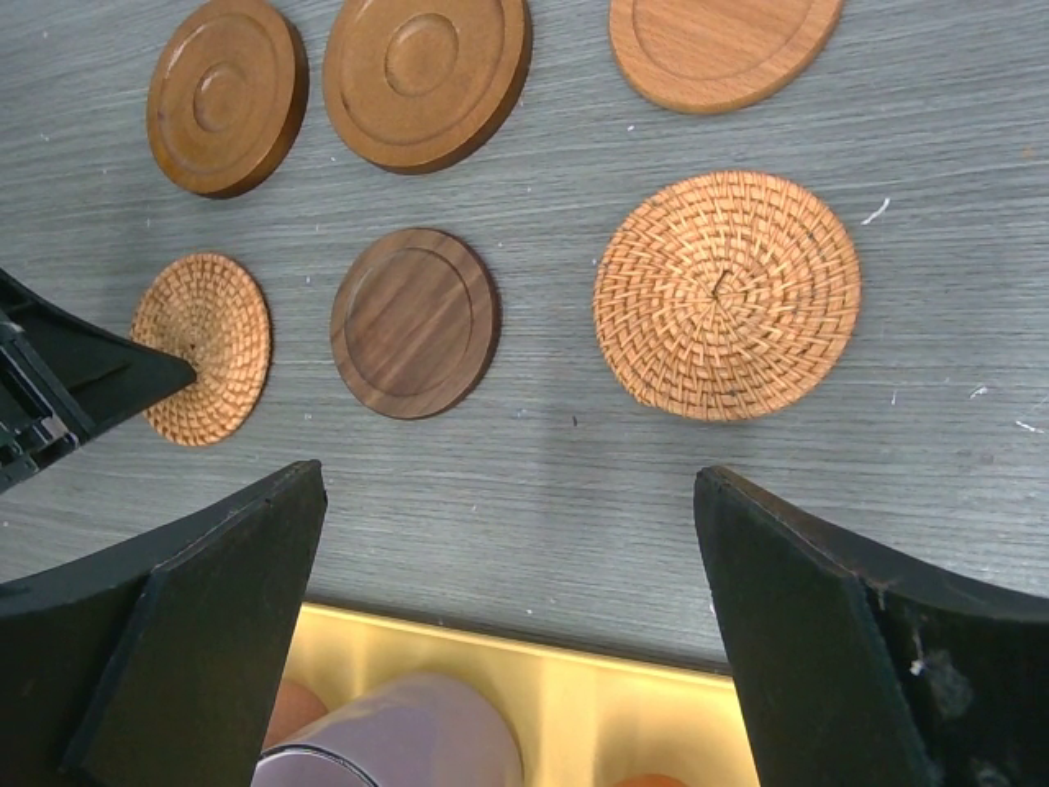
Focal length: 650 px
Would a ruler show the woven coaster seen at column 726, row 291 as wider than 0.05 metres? yes
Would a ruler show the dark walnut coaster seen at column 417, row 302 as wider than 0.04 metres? yes
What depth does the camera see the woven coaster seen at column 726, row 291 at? 0.246 metres
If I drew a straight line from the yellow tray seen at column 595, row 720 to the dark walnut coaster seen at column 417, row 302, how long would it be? 0.196 metres
